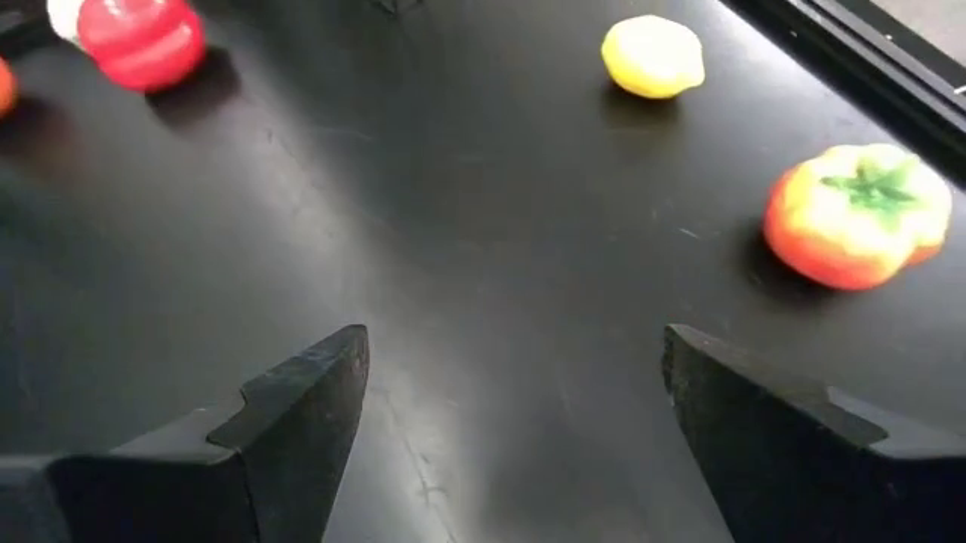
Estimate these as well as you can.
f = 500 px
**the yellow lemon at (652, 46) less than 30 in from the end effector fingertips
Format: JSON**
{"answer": true}

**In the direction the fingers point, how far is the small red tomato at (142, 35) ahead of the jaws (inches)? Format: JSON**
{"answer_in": 12.2}

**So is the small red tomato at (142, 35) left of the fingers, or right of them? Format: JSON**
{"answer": "left"}

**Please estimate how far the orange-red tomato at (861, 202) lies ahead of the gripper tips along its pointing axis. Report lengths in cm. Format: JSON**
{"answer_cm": 14.8}

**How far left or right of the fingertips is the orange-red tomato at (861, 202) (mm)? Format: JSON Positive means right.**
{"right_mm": 181}

